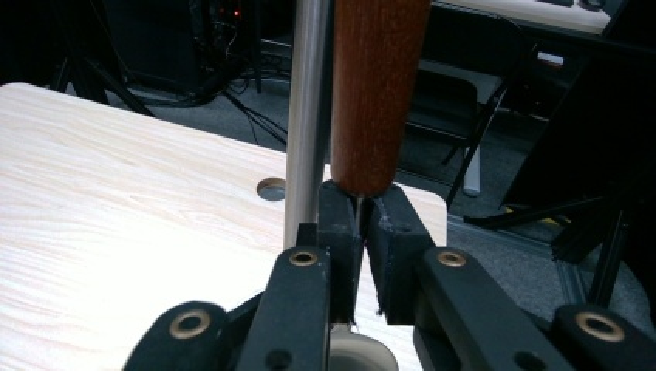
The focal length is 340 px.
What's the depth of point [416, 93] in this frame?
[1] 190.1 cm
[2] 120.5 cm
2
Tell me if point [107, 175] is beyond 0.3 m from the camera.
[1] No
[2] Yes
2
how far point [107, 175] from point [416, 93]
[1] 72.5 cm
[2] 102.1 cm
2
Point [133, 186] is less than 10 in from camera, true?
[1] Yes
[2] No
2
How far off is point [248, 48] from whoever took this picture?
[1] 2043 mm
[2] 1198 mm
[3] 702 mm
1
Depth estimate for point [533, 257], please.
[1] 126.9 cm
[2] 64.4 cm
1
